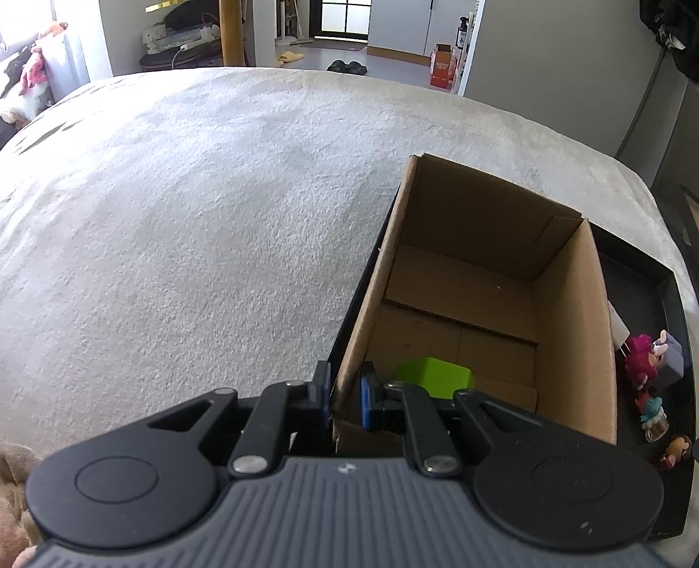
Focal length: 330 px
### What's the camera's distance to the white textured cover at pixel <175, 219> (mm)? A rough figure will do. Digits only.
297

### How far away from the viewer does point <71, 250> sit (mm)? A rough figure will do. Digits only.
273

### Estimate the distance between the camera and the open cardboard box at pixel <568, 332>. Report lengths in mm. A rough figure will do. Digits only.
177

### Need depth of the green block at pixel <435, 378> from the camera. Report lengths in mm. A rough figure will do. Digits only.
157

